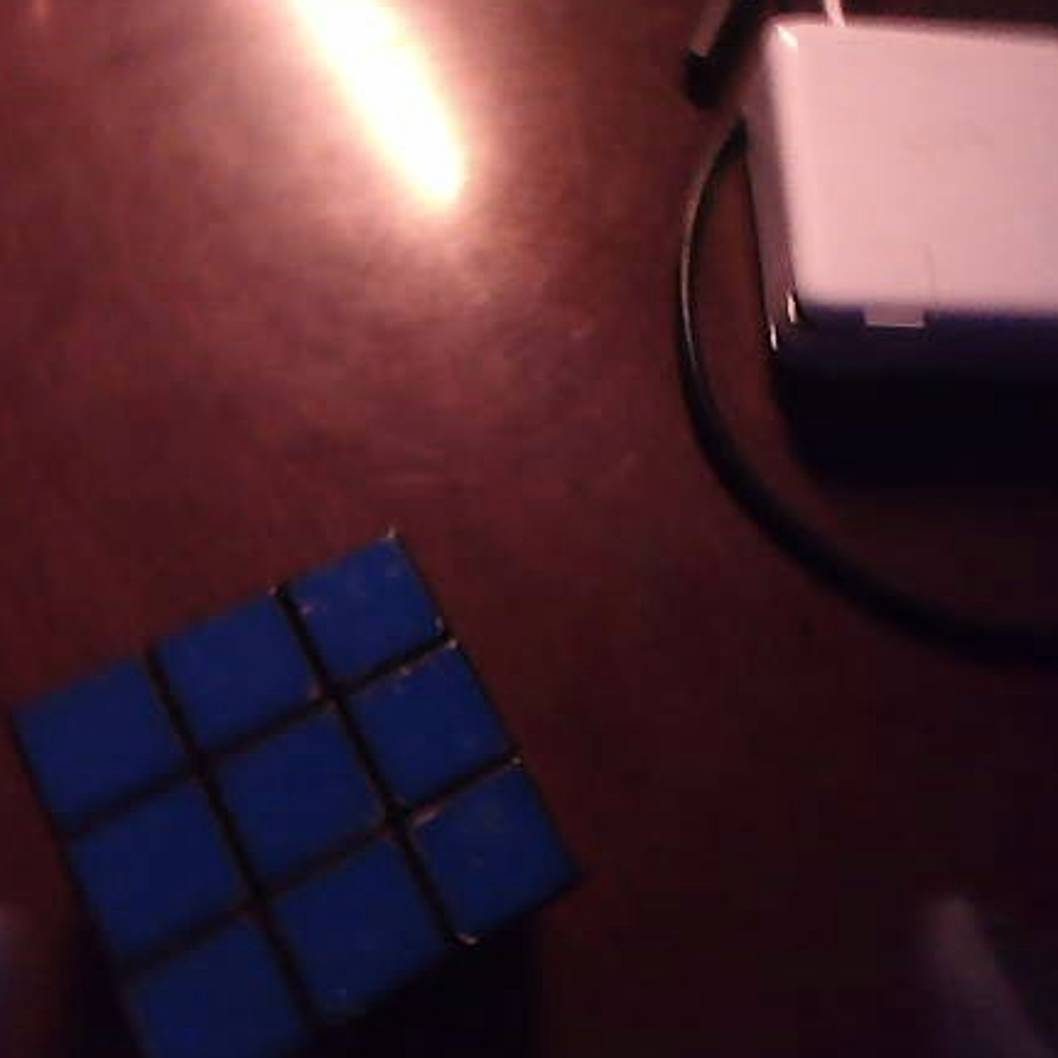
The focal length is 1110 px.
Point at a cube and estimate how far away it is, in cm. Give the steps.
Pixel: (295, 801)
Opposite edges: (268, 741), (326, 849)
Apparent size = √((326 − 268)² + (849 − 741)²) = 123 px
Real size ≈ 1.6 cm
Distance = focal length × real size / apparent size = 1110 × 1.6 / 123 = 14.4 cm
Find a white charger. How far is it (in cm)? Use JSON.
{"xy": [943, 170], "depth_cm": 24.8}
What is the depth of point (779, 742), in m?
0.222
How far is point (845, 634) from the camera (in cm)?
23.3
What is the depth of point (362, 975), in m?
0.140
